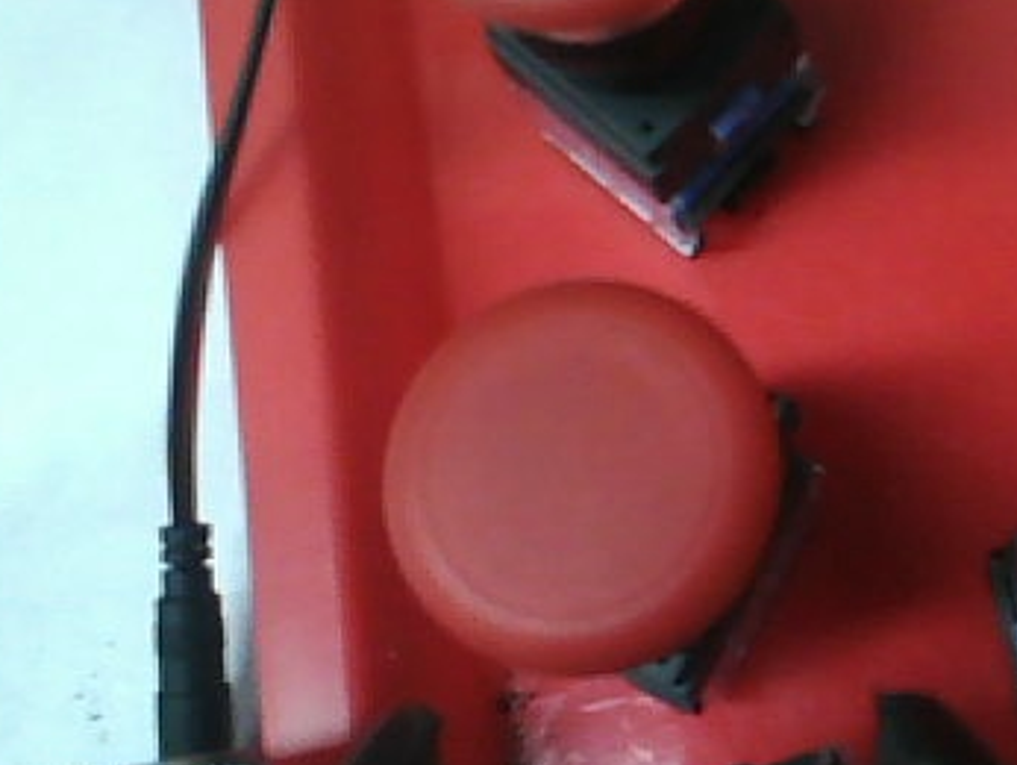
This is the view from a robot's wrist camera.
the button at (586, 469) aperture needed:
4 centimeters
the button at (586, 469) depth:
14 centimeters
